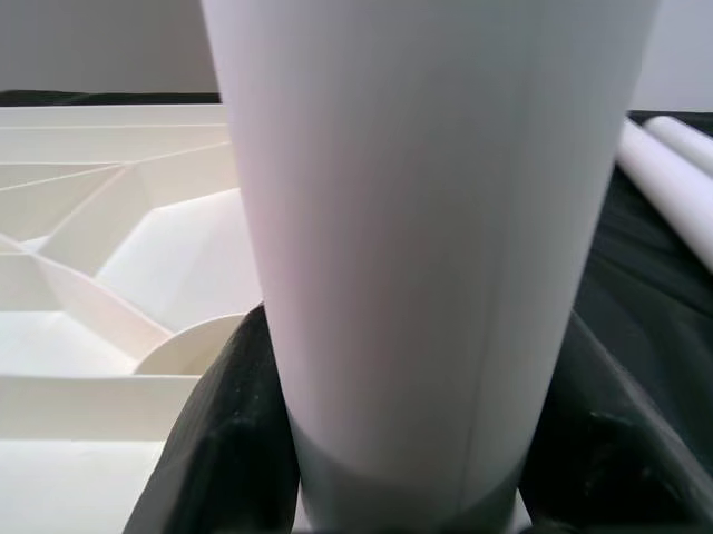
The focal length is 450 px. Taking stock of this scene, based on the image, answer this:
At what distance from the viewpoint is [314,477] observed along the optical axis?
63 mm

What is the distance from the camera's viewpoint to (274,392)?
61mm

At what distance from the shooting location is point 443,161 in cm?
4.4

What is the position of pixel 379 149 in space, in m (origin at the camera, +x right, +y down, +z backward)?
(0.002, -0.011, -0.044)

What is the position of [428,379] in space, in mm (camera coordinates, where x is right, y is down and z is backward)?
(8, 14, -52)

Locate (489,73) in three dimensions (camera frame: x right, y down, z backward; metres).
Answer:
(0.012, -0.017, -0.040)

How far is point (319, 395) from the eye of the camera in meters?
0.06

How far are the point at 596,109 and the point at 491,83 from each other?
13 millimetres

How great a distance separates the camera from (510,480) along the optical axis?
62 mm

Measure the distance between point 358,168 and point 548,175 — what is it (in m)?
0.02

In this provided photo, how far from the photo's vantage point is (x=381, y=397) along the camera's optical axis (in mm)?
52

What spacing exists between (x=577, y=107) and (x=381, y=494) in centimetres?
5.1

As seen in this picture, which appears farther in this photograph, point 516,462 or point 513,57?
point 516,462

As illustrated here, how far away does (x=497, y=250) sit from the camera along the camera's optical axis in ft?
0.16

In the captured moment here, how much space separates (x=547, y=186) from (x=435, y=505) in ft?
0.14

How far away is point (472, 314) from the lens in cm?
5.3

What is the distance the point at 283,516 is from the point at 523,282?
47 mm

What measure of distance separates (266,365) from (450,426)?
2.7cm

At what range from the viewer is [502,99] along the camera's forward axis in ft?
0.14
